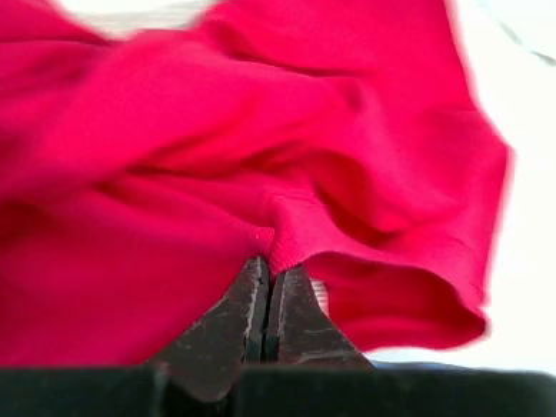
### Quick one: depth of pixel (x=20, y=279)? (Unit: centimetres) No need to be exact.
around 22 centimetres

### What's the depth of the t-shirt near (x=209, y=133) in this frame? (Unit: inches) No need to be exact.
around 9 inches

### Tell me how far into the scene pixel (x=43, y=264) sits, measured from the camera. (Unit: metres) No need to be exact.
around 0.22 metres

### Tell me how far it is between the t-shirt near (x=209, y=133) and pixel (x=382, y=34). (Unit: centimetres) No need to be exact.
around 12 centimetres

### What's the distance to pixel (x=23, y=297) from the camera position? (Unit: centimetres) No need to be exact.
around 21 centimetres

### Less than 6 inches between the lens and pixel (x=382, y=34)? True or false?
false

